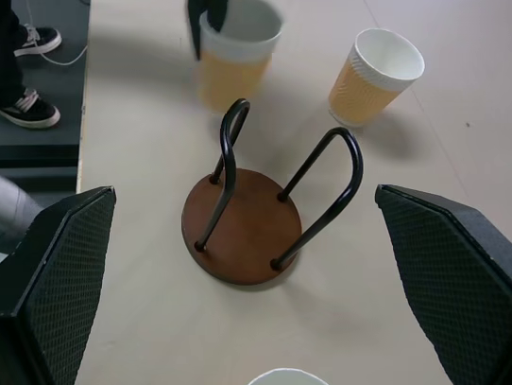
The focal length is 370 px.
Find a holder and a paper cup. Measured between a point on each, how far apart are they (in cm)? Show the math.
Holder: pixel (254, 224), depth ≈ 32.6 cm
Paper cup: pixel (359, 87), depth ≈ 37.5 cm
Difference in the image plane ≈ 17.1 cm
Depth difference = 37.5 - 32.6 = 4.9 cm
Straight-line distance = √(difference in the image plane² + depth difference²) = √(17.1² + 4.9²) = 17.8 cm
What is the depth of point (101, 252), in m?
0.092
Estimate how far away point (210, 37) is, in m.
0.297
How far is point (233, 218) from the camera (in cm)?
32.6
